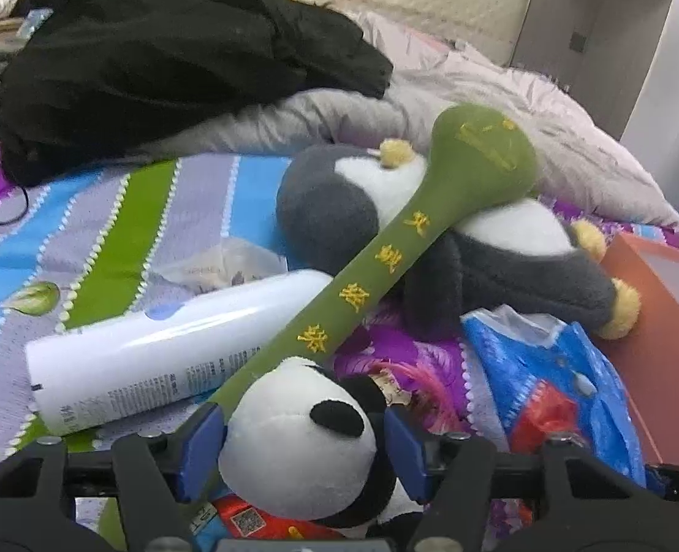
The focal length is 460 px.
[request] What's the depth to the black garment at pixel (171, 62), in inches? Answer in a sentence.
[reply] It's about 16.6 in away.
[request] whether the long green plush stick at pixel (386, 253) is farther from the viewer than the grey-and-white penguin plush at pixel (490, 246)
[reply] No.
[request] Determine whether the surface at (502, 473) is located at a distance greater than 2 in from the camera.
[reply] Yes.
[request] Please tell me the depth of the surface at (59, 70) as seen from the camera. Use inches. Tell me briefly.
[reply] Estimated at 15.6 in.
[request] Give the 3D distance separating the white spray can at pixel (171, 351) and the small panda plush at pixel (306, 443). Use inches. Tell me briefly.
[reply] Best guess: 5.5 in.
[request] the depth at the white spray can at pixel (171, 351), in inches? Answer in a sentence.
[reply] The white spray can at pixel (171, 351) sits about 9.7 in away.
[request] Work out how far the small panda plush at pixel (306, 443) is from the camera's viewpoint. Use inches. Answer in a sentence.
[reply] That's 5.3 in.
